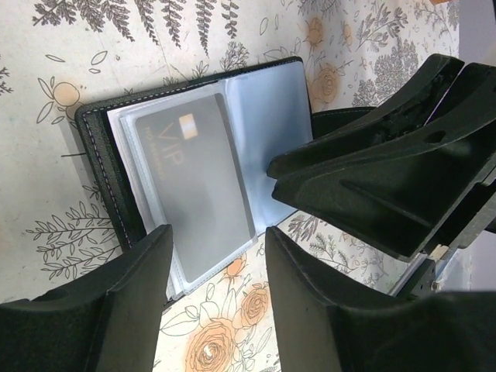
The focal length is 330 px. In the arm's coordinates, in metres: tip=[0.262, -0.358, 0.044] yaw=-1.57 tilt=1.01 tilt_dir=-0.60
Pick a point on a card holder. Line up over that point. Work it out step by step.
Card holder: at (257, 94)
Going straight down, the gripper lands at: (188, 223)
Error right in the image: about 0.048 m
Error up in the image: about 0.069 m
Image right, in the arm's axes = (cos(yaw), sin(yaw)) = (cos(-1.57), sin(-1.57)) = (0.001, -1.000)
Image up, in the arm's axes = (-sin(yaw), cos(yaw)) = (1.000, 0.001)
Move = error right * image right + error up * image up = 0.048 * (0.001, -1.000) + 0.069 * (1.000, 0.001) = (0.069, -0.048) m
New position = tip + move = (0.262, -0.358) + (0.069, -0.048) = (0.331, -0.406) m
Length of the move = sqrt(0.069^2 + (-0.048)^2) = 0.084 m
Lined up before moving (within 0.02 m)? 0.084 >= 0.02, so no
